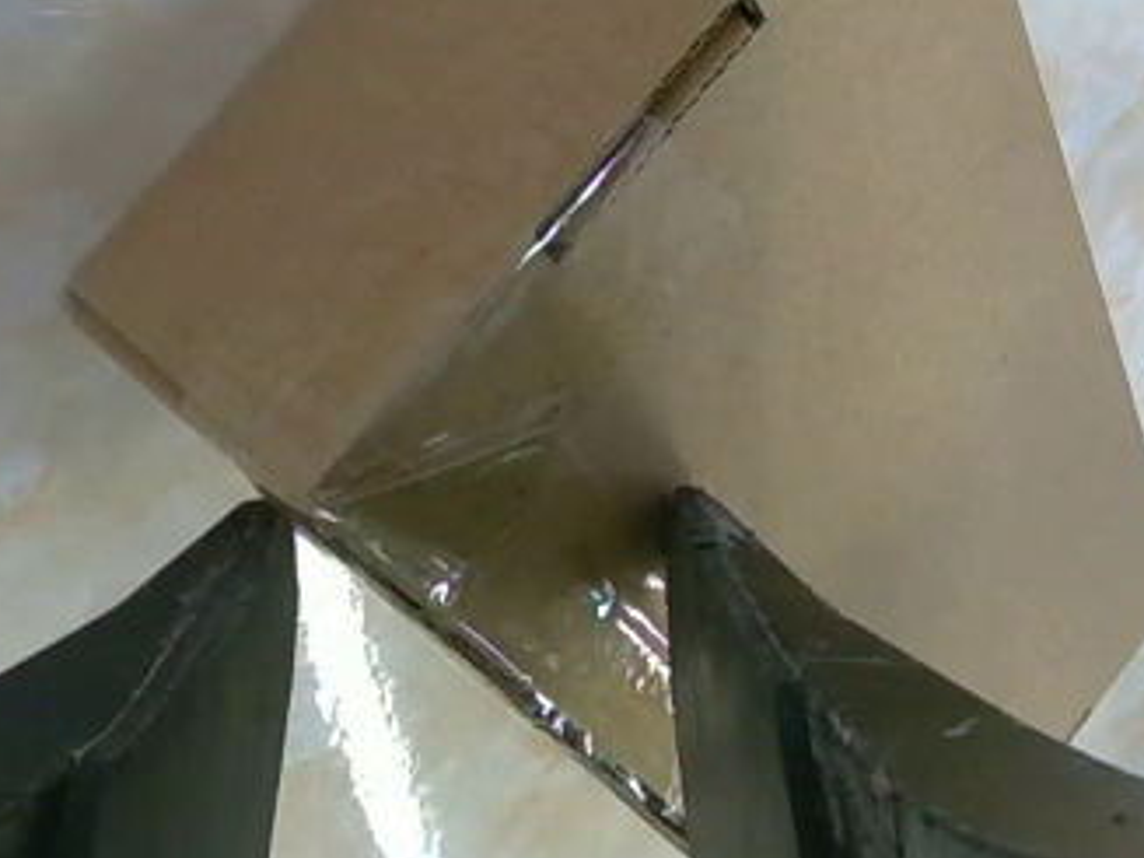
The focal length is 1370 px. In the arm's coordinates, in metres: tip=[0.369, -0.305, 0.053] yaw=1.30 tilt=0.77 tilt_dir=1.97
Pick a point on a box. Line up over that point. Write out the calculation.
Box: at (645, 180)
Going straight down, the gripper lands at: (474, 531)
Gap right in the picture ~ 0.008 m
Gap up in the picture ~ 0.043 m
Picture right, in the arm's axes = (cos(yaw), sin(yaw)) = (cos(1.30), sin(1.30)) = (0.267, 0.964)
Picture up, in the arm's axes = (-sin(yaw), cos(yaw)) = (-0.964, 0.267)
Move = gap right * picture right + gap up * picture up = 0.008 * (0.267, 0.964) + 0.043 * (-0.964, 0.267) = (-0.039, 0.019) m
New position = tip + move = (0.369, -0.305) + (-0.039, 0.019) = (0.330, -0.286) m
Distance to move = sqrt((-0.039)**2 + 0.019**2) = 0.043 m
Already lined up (within 0.02 m)? 0.043 >= 0.02, so no
